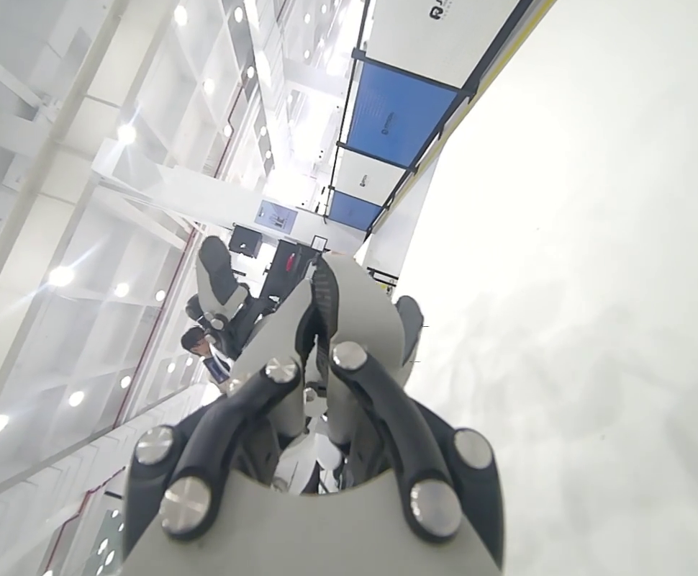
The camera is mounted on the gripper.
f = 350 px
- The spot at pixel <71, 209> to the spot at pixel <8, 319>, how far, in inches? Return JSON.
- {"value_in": 77.1}
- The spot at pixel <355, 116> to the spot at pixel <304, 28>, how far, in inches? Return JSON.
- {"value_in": 250.4}
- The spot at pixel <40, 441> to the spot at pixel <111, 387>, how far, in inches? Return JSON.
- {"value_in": 61.6}
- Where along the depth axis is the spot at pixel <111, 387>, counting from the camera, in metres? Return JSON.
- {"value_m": 7.069}
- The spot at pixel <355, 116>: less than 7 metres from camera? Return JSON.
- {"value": true}
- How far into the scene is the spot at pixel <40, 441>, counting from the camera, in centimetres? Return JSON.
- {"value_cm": 569.6}
